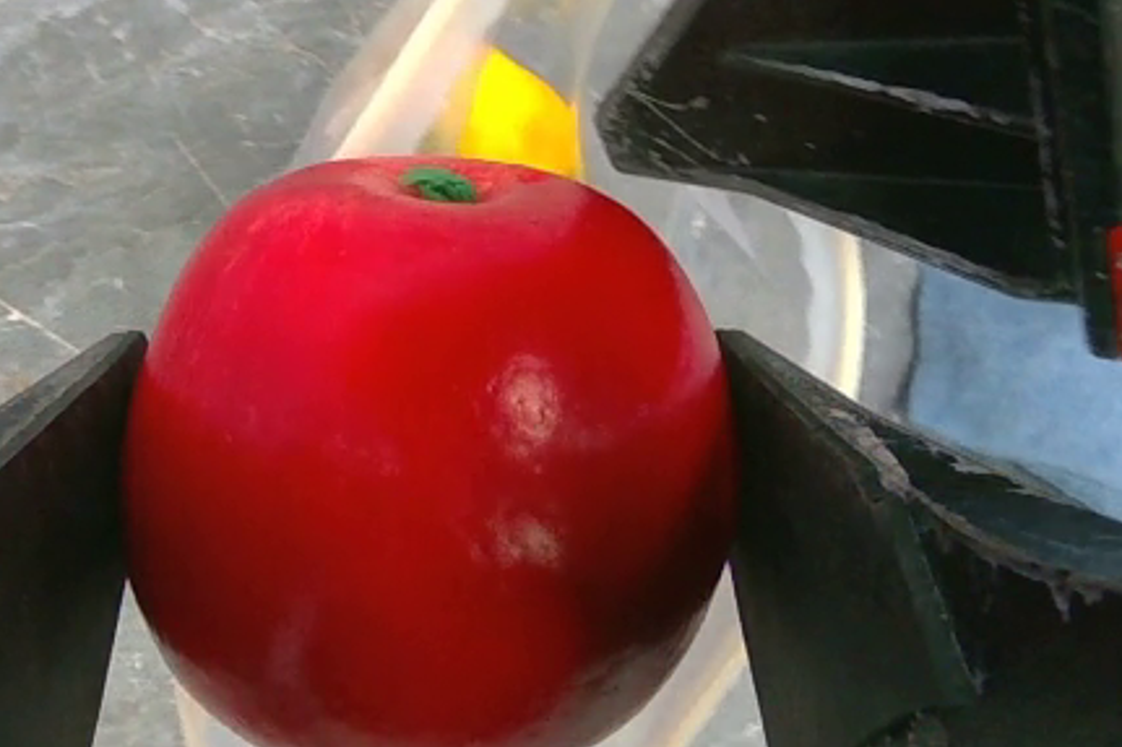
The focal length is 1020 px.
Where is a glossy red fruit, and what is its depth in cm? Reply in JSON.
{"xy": [433, 459], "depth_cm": 9.9}
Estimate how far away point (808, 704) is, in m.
0.109
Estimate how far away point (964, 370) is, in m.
0.419
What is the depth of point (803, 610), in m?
0.111
